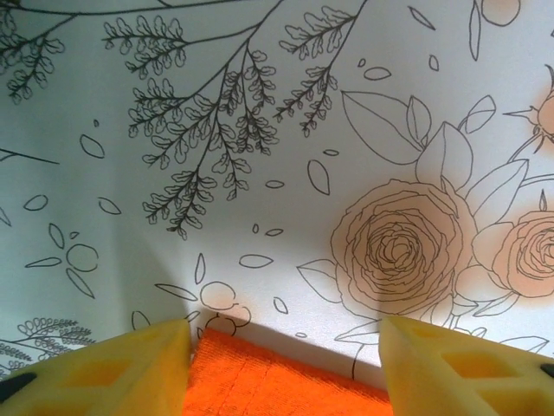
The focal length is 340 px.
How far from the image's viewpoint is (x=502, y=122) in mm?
86

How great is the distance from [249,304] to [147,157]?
0.048 m

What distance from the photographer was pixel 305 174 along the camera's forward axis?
0.087m

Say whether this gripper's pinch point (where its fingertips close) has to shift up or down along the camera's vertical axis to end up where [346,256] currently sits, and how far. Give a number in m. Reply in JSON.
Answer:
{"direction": "up", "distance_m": 0.021}

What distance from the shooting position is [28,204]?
85 millimetres

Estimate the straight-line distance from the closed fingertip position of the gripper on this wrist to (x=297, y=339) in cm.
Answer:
0.5

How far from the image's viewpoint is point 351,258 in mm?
92

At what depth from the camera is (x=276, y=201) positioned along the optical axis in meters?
0.088

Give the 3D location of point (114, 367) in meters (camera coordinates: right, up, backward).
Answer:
(-0.035, -0.034, -0.071)

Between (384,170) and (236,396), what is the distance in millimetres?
75

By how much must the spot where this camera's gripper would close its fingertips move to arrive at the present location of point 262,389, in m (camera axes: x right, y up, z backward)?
(-0.007, -0.017, -0.001)

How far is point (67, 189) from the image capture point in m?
0.085

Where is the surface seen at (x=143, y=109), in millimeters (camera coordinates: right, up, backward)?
(-33, 24, -82)

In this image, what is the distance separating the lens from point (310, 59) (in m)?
0.081

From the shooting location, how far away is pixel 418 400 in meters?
0.070

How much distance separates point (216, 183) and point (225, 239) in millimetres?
15

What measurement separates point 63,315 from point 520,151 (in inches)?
5.15

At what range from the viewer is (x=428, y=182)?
0.089m

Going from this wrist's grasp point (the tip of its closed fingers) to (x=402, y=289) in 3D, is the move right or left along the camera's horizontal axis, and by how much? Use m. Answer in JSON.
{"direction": "right", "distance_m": 0.033}

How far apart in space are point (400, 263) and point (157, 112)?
0.075m

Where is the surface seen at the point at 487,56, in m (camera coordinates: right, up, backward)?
(0.051, 0.038, -0.083)

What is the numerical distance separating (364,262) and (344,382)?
3.7 centimetres
